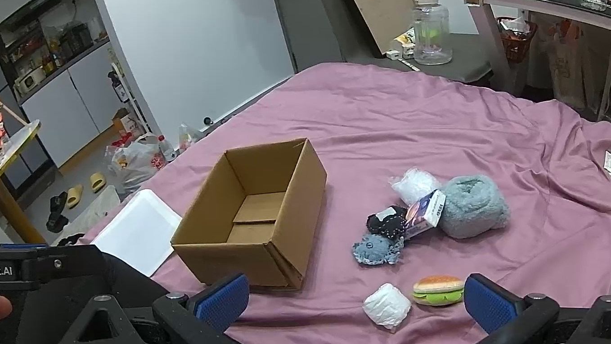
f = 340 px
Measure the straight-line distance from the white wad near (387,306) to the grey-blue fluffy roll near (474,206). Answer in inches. It comes to 6.1 inches.
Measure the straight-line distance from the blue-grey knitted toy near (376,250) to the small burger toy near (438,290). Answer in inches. It comes to 3.9 inches.
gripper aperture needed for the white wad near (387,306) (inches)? Looks like 1.8 inches.
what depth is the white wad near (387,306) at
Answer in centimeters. I'd estimate 34.3 centimeters.
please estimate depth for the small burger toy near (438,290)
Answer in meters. Roughly 0.340 meters.
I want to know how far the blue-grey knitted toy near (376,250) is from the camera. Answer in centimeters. Estimated at 40.9 centimeters.
